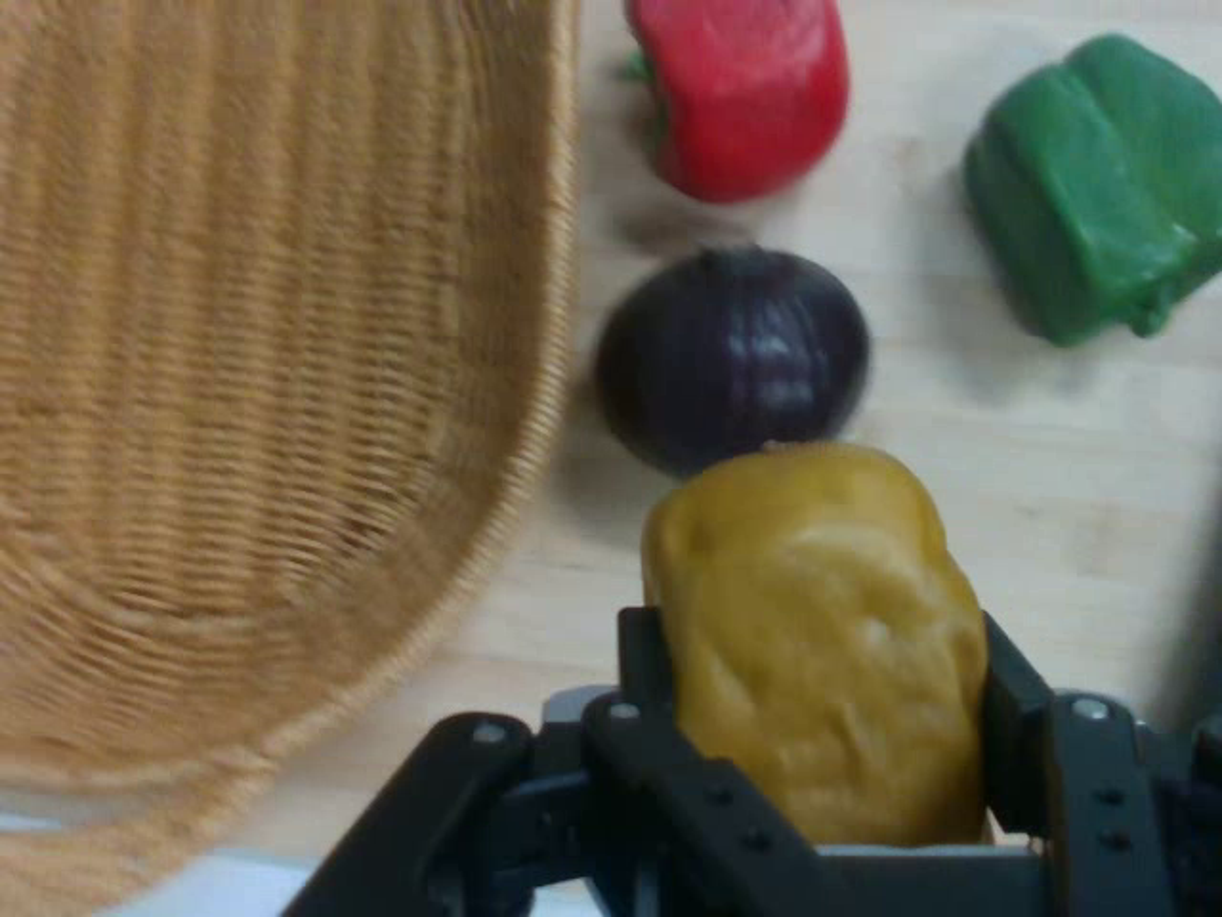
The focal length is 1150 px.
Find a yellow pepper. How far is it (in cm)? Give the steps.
Position in the image: (818, 629)
Edge pixels: (667, 643), (988, 643)
Span in the image = 988 - 667 = 321 px
True span ~ 4.3 cm
Depth = focal length * true span / span in the image = 1150 * 4.3 / 321 = 15.4 cm
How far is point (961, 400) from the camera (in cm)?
37.7
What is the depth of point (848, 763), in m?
0.148
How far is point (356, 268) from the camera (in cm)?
39.5
